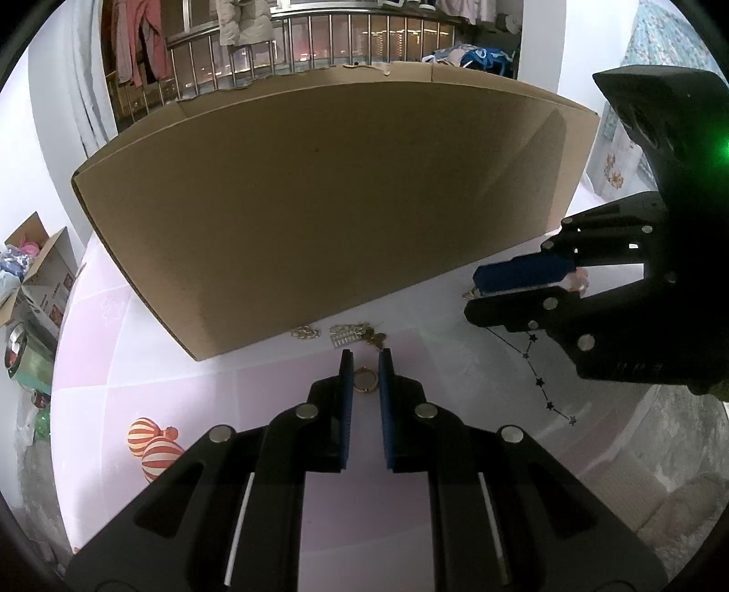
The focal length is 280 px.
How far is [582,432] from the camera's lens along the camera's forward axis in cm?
9.6

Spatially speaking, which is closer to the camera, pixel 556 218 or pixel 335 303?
pixel 335 303

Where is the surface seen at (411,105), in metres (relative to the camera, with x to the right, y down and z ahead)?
(0.015, -0.062, 0.078)

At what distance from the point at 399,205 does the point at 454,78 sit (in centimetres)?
24.8

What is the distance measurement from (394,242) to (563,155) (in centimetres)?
13.3

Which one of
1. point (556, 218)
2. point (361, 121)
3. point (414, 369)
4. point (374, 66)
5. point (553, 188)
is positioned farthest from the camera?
point (374, 66)

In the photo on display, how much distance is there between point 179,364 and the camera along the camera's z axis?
12.6cm

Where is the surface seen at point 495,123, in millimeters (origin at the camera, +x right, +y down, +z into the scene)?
(56, -73, 97)

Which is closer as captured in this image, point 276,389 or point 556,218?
point 276,389

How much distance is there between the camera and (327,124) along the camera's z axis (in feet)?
0.24

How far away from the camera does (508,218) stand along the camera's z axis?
0.15 meters

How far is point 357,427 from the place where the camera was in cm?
10.9

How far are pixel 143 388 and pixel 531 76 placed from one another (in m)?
1.58

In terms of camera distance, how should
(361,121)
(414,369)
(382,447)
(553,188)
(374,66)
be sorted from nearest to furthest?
(361,121), (382,447), (414,369), (553,188), (374,66)

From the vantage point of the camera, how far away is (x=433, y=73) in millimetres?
254

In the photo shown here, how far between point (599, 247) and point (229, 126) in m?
0.16

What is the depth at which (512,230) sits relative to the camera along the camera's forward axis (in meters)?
0.17

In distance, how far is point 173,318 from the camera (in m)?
0.10

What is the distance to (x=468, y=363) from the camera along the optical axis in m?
0.13

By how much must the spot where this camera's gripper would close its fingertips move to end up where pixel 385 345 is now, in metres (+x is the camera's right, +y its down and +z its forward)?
(0.009, -0.008, 0.006)

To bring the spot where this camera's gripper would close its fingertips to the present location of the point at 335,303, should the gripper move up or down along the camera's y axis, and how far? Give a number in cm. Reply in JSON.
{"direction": "up", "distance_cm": 2.9}

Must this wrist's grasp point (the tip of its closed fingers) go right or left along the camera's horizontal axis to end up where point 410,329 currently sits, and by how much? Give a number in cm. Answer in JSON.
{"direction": "right", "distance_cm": 2.3}

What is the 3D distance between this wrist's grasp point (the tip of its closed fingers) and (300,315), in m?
0.04

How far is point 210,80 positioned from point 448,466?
2.36 metres

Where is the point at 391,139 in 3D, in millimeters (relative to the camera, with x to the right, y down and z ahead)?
(8, -52, 86)

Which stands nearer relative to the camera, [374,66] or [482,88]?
[482,88]

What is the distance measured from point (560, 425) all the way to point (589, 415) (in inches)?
0.86
